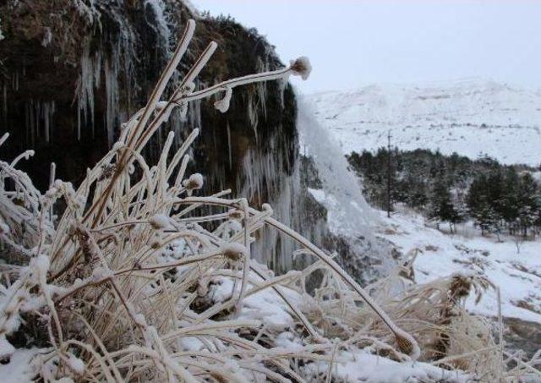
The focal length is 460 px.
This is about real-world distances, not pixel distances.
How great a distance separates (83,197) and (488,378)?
0.97 metres

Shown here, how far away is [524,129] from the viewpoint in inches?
1911

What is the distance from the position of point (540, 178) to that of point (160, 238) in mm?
36887

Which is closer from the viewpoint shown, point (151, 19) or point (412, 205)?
point (151, 19)

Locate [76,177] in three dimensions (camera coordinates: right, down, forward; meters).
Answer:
(-1.69, -0.12, 4.03)

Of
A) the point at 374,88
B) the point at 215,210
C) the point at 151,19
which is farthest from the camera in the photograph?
the point at 374,88

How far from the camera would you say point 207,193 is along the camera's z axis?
4555mm

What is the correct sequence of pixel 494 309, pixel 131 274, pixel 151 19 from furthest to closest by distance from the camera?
pixel 494 309 > pixel 151 19 > pixel 131 274

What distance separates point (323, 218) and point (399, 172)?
2588 cm

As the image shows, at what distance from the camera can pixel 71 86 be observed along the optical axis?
3318 mm

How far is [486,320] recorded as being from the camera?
1495mm

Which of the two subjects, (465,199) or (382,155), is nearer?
(465,199)

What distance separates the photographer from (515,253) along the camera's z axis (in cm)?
1911

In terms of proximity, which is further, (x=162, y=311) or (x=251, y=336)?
(x=251, y=336)

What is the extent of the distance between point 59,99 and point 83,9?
753mm

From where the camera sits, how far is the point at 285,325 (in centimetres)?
120

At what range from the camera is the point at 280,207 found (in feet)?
15.8

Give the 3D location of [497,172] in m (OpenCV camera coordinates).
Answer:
(14.64, -1.20, 29.84)

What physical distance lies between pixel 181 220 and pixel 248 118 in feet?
10.6

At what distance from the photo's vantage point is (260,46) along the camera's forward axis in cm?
420

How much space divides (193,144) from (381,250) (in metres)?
3.57

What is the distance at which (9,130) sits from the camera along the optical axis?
3.59 metres

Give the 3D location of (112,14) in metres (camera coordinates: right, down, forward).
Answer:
(-1.09, -1.23, 3.21)
